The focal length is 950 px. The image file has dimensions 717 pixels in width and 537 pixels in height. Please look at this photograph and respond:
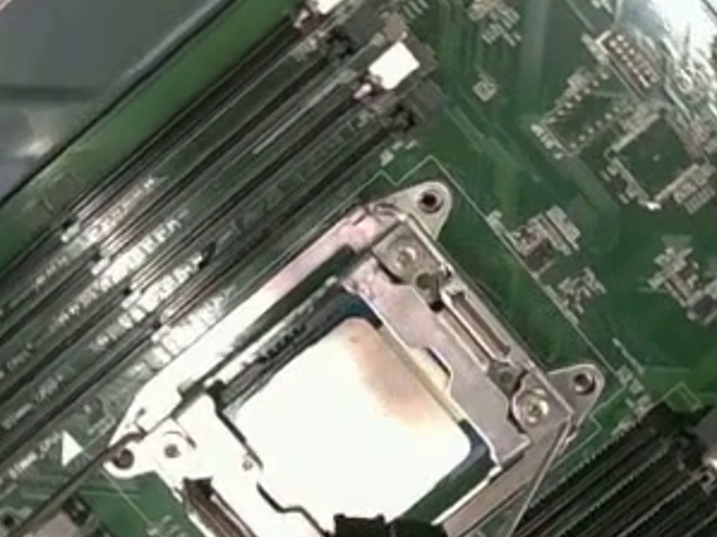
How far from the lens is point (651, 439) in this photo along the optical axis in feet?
0.744

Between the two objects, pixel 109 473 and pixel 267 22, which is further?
pixel 109 473

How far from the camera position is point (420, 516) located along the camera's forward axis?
0.745 feet

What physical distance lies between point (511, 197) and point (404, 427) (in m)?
0.059

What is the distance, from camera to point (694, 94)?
0.217 meters

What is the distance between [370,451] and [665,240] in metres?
0.084

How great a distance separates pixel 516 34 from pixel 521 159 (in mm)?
29

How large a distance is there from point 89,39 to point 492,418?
0.124 metres

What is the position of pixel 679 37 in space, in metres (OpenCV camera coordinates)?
(0.073, -0.053, 0.215)

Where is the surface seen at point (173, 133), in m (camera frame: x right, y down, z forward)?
(-0.042, -0.031, 0.213)

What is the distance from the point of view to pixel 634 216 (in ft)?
0.729

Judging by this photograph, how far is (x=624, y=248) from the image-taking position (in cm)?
22.3

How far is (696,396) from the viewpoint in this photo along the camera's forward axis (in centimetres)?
23.0

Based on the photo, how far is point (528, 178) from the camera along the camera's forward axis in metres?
0.220

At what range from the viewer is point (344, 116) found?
212 mm

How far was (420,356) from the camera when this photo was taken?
219 mm

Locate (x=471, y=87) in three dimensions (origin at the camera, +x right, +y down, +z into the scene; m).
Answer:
(0.026, -0.042, 0.216)

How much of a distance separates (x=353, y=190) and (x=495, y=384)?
0.055 meters

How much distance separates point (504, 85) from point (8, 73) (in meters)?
0.116
